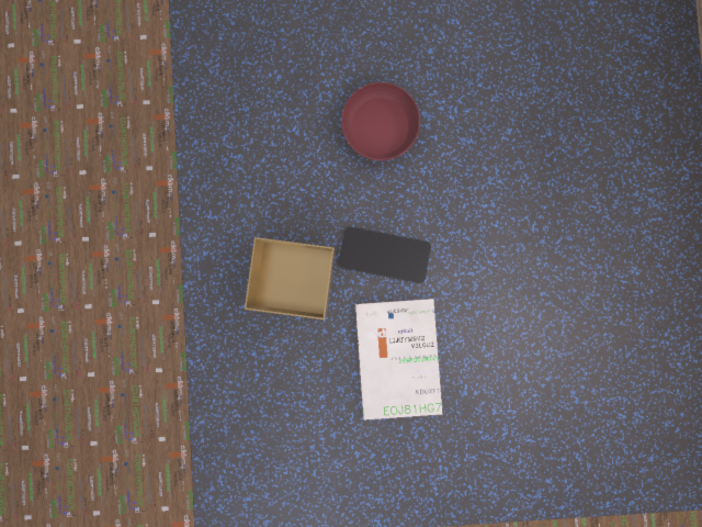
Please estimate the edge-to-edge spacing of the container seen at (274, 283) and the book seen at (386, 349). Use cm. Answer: 5
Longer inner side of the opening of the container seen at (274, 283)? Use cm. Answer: 12
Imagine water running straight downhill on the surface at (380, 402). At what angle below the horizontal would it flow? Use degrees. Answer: 0
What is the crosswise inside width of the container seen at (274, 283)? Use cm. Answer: 11
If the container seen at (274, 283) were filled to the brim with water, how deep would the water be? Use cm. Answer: 6
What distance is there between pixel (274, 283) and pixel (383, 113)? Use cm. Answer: 35
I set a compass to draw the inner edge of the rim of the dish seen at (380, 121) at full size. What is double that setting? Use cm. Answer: 13
